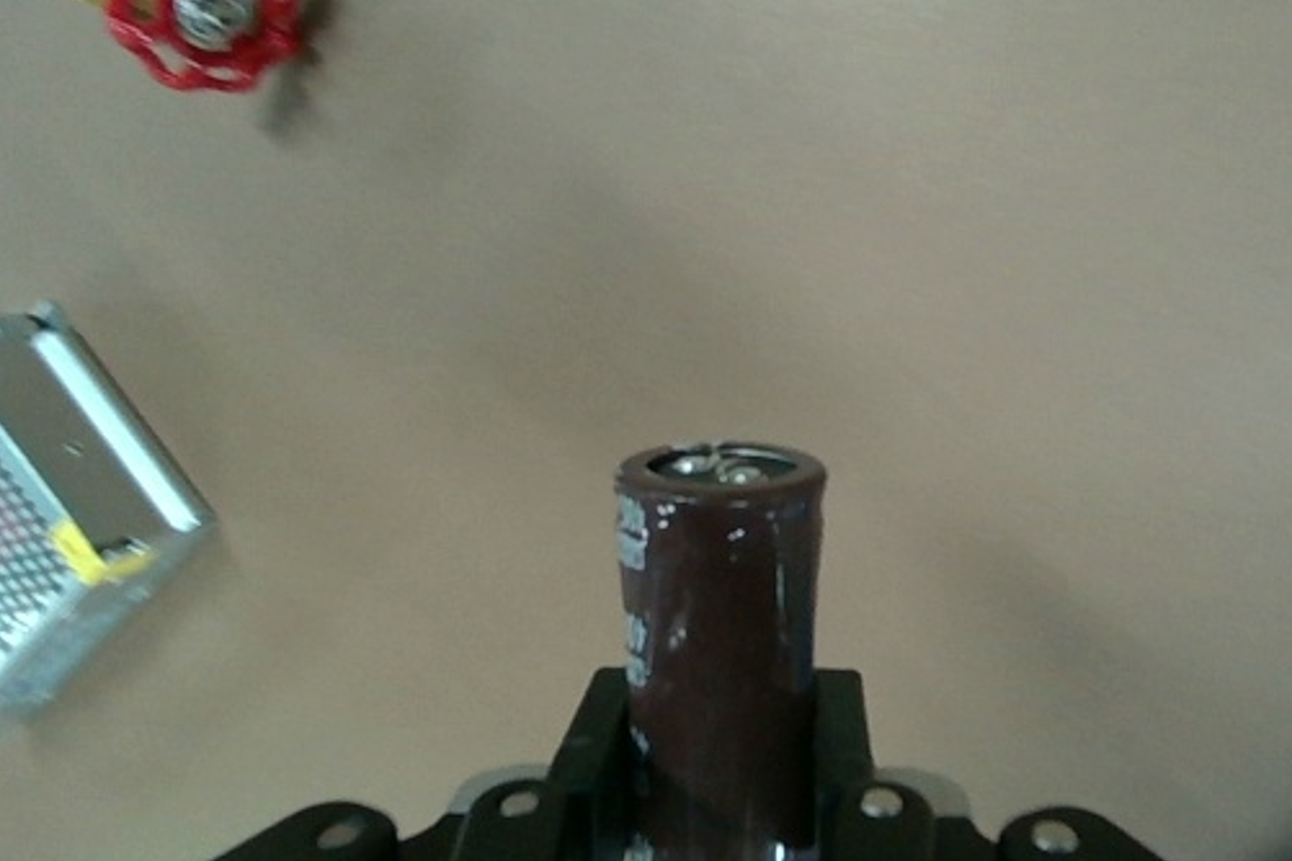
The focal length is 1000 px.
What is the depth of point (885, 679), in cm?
27.6
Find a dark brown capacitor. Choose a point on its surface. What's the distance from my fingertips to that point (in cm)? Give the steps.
Where the fingertips would meet: pixel (724, 762), depth ≈ 16.4 cm
Dark brown capacitor: pixel (723, 684), depth ≈ 13.3 cm
Forward = object depth - fingertip depth = 13.3 - 16.4 = -3.1 cm
Right of the fingertips ≈ 0.2 cm
Down from the fingertips ≈ -2.2 cm
Straight-line distance = √(forward² + right² + down²) = √((-3.1)² + 0.2² + (-2.2)²) = 3.8 cm
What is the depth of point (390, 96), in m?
0.293
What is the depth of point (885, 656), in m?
0.275
